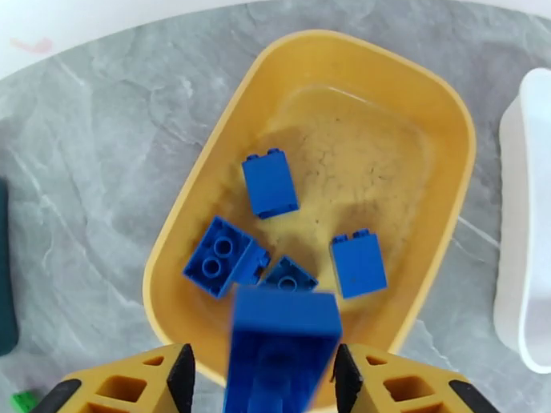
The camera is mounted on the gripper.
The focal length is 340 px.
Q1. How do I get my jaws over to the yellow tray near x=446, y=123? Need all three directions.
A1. 0.133 meters to the right, 0.030 meters up and 0.157 meters forward in the gripper frame.

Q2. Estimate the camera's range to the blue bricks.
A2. It's roughly 0.235 meters from the lens.

